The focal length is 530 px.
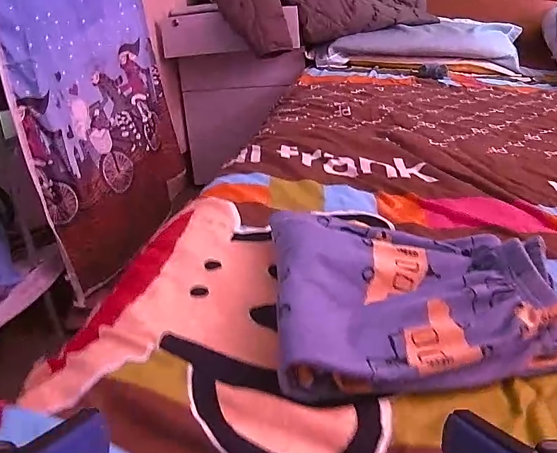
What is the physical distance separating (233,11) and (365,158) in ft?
2.815

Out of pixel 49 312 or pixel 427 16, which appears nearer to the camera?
pixel 49 312

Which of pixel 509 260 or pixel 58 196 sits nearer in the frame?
pixel 509 260

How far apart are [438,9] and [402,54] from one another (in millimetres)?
391

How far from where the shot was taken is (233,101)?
61.68 inches

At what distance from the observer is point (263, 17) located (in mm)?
1342

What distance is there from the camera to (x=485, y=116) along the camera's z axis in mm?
965

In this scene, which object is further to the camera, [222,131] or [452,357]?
[222,131]

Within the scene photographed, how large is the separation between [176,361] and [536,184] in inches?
20.98

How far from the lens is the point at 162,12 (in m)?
1.481

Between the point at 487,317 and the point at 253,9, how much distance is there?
1.236m

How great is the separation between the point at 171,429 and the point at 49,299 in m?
0.868

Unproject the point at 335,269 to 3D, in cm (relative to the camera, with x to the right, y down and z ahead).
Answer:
(3.8, 2.8, 34.7)

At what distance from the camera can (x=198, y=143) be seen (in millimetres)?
1668

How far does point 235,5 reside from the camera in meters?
1.357

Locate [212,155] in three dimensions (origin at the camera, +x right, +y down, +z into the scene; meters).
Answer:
(-0.212, -0.231, 1.673)

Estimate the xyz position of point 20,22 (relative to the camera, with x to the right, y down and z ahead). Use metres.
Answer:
(-0.421, -0.347, 0.750)

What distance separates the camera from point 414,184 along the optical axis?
0.621 metres

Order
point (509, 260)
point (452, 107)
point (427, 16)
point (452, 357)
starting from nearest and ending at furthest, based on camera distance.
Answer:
point (452, 357) < point (509, 260) < point (452, 107) < point (427, 16)

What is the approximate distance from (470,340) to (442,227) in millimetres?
236

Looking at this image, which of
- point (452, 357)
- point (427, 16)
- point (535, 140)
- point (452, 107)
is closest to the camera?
point (452, 357)

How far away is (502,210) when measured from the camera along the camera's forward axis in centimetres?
55.2

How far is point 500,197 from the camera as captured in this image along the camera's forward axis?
0.585 meters
